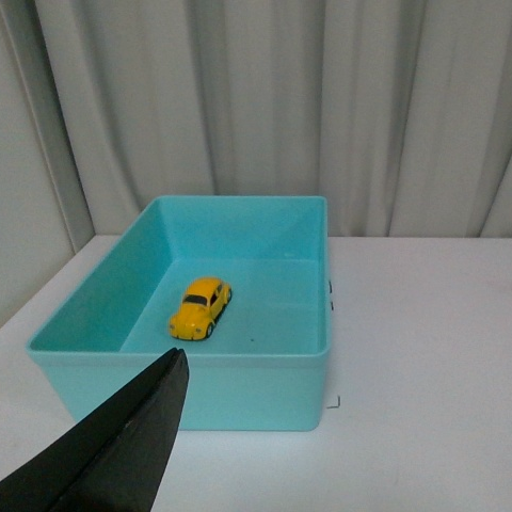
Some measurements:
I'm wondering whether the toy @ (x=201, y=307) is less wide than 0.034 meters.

no

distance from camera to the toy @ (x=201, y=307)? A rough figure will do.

0.47 meters

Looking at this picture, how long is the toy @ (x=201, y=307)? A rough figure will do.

0.08 meters

